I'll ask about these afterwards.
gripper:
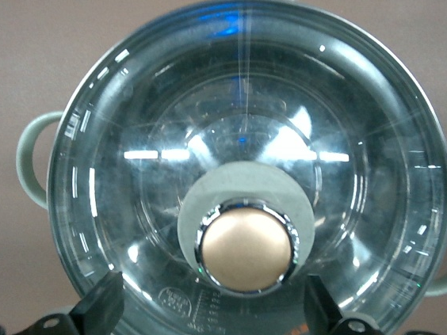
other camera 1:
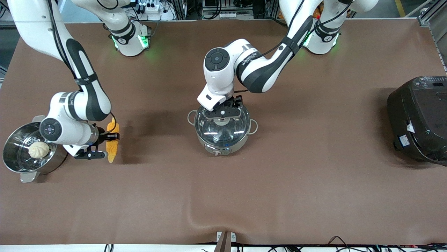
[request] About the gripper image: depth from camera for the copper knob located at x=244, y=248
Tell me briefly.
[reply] Looks like 12.6 cm.
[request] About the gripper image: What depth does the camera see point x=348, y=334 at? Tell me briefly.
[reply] Estimated at 9.8 cm.
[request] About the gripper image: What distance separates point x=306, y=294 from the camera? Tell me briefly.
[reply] Approximately 14.3 cm.
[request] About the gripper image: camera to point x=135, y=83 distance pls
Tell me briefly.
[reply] Maybe 19.0 cm.
